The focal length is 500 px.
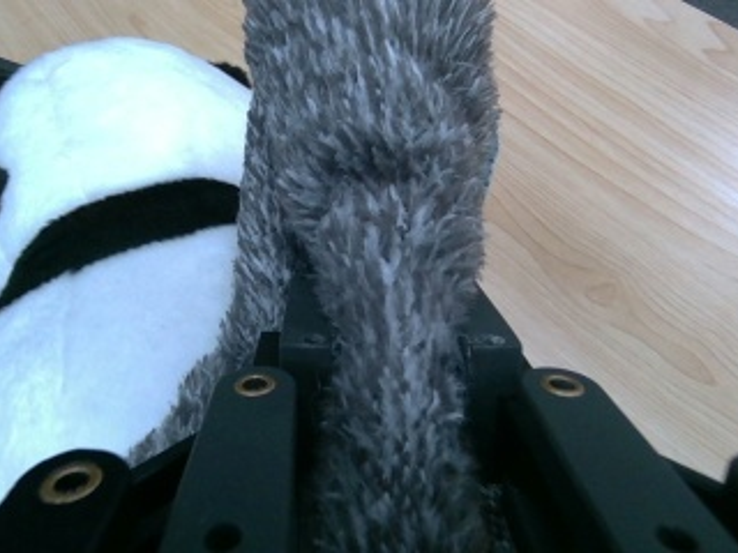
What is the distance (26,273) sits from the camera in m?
0.144

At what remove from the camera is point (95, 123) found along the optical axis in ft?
0.551

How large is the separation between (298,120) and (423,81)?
2.2 cm

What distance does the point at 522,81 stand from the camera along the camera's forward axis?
0.982 feet

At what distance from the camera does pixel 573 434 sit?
63mm

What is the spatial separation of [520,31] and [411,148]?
0.279m

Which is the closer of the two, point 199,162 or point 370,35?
point 370,35

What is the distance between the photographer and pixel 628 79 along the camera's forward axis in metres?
0.296

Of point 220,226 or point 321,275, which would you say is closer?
point 321,275

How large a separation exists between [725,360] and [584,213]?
0.091m

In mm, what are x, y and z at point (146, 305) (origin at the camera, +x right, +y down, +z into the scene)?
(-60, 8, 132)

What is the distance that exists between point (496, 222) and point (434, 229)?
19.1 centimetres

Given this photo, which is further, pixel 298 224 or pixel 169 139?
pixel 169 139

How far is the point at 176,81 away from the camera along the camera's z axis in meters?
0.181

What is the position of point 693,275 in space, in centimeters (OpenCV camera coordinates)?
(15.5, -0.1, 24.9)

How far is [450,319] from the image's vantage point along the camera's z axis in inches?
3.12

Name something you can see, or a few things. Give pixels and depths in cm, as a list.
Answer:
- grey fuzzy cloth [374,183]: 8.4 cm

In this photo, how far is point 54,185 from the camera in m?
0.160
